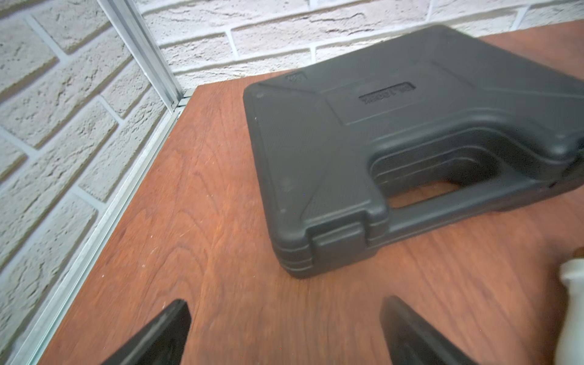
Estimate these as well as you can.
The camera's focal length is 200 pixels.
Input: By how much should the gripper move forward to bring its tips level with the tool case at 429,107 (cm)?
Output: 9.4cm.
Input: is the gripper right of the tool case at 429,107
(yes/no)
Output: No.
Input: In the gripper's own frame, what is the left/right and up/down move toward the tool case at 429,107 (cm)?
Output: Right: 10.2cm, up: 7.0cm.
